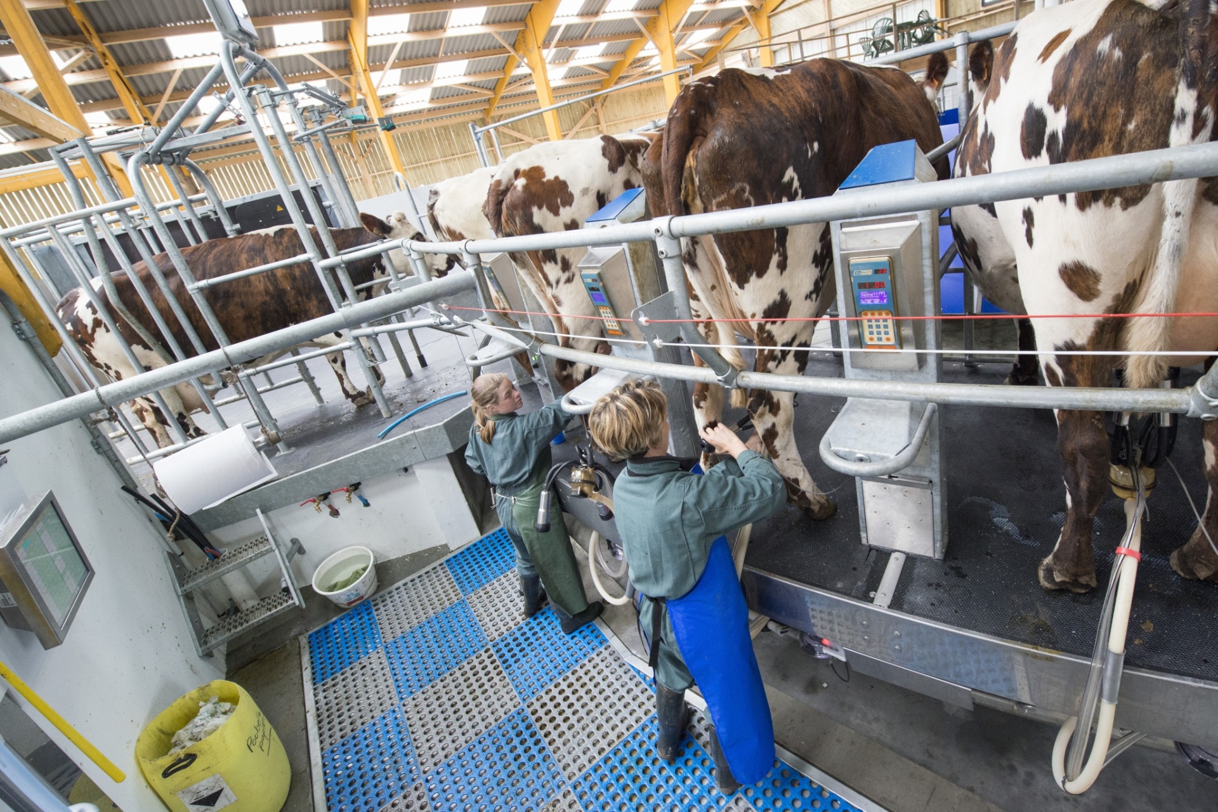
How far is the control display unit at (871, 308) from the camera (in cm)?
166.4
